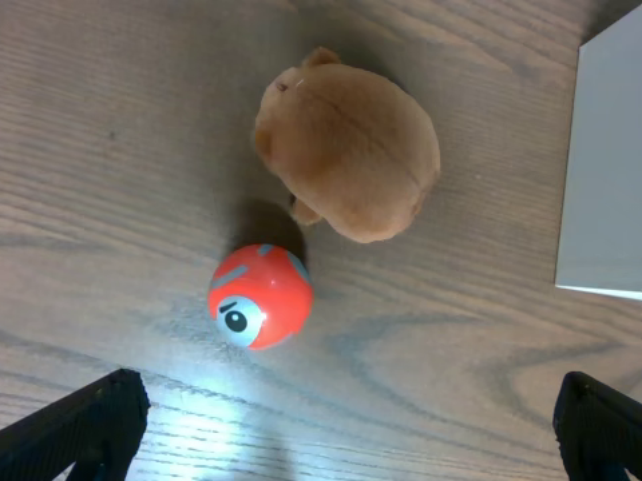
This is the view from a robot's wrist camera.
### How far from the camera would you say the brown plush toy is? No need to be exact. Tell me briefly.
Maybe 21 cm.

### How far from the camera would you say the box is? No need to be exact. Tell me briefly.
Maybe 25 cm.

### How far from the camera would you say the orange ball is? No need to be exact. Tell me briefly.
Maybe 22 cm.

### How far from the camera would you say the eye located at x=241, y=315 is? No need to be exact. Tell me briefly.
Maybe 22 cm.

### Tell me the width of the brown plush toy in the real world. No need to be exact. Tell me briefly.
10 cm

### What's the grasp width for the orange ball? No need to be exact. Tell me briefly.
Roughly 5 cm.

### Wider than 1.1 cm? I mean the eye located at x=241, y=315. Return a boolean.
true

